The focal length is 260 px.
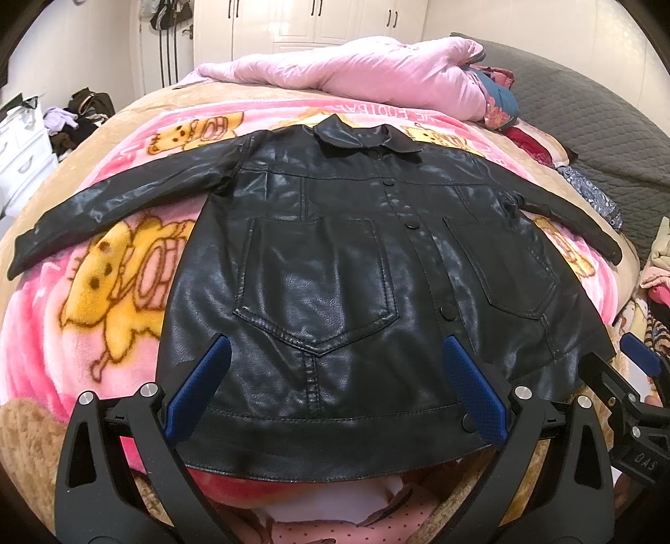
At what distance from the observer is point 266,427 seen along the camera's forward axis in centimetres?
13.2

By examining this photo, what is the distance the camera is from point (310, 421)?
0.458 feet

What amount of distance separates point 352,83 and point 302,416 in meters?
1.016

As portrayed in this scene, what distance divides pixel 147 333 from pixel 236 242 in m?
0.119

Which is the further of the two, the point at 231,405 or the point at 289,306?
the point at 289,306

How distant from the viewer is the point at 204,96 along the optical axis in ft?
2.656

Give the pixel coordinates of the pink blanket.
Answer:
(104, 293)

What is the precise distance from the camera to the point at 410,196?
33.9 cm

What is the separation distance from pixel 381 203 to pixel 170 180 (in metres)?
0.280

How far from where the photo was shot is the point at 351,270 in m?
0.221

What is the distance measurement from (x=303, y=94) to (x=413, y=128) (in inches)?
19.63

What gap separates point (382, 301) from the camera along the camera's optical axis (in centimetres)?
20.4

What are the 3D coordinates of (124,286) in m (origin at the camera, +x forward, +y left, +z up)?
(0.191, 0.208, -0.019)

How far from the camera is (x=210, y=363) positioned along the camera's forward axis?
91 mm

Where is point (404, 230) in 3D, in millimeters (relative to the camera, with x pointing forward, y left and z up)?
(269, -75, 39)

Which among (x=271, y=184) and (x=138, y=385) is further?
(x=271, y=184)

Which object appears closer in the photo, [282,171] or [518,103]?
[282,171]

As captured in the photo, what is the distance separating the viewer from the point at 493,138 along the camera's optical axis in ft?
2.679
